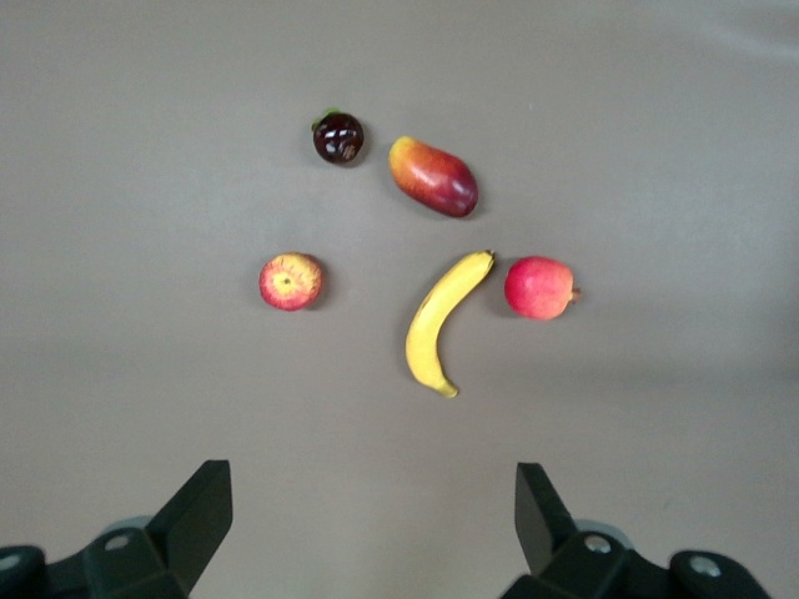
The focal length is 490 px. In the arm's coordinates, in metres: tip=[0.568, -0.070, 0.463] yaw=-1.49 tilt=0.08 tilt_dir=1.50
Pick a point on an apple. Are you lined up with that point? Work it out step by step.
Apple: pixel (292, 277)
Spot straight below the gripper: (425, 329)
Gap right in the picture ≈ -0.154 m
Gap up in the picture ≈ 0.066 m
Picture right, in the arm's axes = (cos(yaw), sin(yaw)) = (cos(-1.49), sin(-1.49)) = (0.081, -0.997)
Picture up, in the arm's axes = (-sin(yaw), cos(yaw)) = (0.997, 0.081)
Move = gap right × picture right + gap up × picture up = -0.154 × (0.081, -0.997) + 0.066 × (0.997, 0.081) = (0.053, 0.159) m
New position = tip + move = (0.568, -0.070) + (0.053, 0.159) = (0.621, 0.089) m
Length of the move = √(0.053² + 0.159²) = 0.168 m
Lined up (within 0.02 m)? 0.168 ≥ 0.02, so no
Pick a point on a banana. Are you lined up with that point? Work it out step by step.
Banana: pixel (472, 267)
Spot straight below the gripper: (425, 329)
Gap right in the picture ≈ 0.058 m
Gap up in the picture ≈ 0.074 m
Picture right, in the arm's axes = (cos(yaw), sin(yaw)) = (cos(-1.49), sin(-1.49)) = (0.081, -0.997)
Picture up, in the arm's axes = (-sin(yaw), cos(yaw)) = (0.997, 0.081)
Move = gap right × picture right + gap up × picture up = 0.058 × (0.081, -0.997) + 0.074 × (0.997, 0.081) = (0.078, -0.052) m
New position = tip + move = (0.568, -0.070) + (0.078, -0.052) = (0.646, -0.122) m
Length of the move = √(0.078² + (-0.052)²) = 0.094 m
Lined up (within 0.02 m)? 0.094 ≥ 0.02, so no
